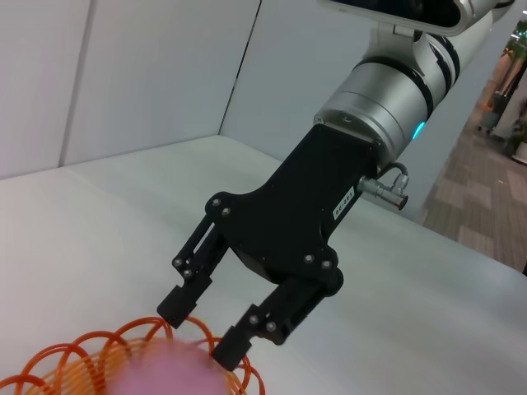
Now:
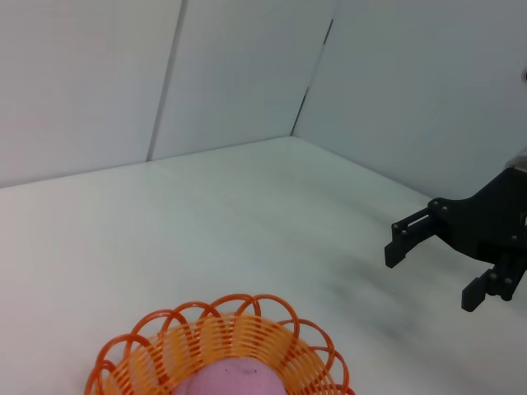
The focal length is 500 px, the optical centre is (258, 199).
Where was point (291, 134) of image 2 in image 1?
[219, 133]
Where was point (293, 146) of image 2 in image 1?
[219, 146]
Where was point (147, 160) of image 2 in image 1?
[59, 165]
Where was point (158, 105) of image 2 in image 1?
[67, 108]
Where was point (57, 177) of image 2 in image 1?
out of view
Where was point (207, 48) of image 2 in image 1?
[121, 47]
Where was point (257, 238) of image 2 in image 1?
[176, 247]
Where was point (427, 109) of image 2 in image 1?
hidden
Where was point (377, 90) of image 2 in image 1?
[301, 91]
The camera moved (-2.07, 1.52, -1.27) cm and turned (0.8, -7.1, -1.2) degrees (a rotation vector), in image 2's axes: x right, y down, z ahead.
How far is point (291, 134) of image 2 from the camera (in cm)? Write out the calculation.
In image 1: (219, 133)
Lens distortion: small
With the camera's turn undone = (219, 133) rotated by (-0.8, 7.1, 1.2) degrees = (282, 140)
Disparity in x = 282 − 291 = -9 px, too small to triangulate
Depth ≈ 100.0 cm
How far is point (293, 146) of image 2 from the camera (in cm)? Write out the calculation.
In image 1: (219, 146)
Lens distortion: small
With the camera's turn undone = (219, 146) rotated by (-0.8, 7.1, 1.2) degrees = (282, 153)
Disparity in x = 282 − 293 = -11 px
Pixels from centre = 282 − 258 = 24 px
Depth = (focal length × move right − pixels from centre × move ahead) / disparity = (500 × (-2.07) − 24 × (-1.27)) / (-11) = (-1035 − (-30.48)) / (-11) = -1004.52 / (-11) = 91.3 cm
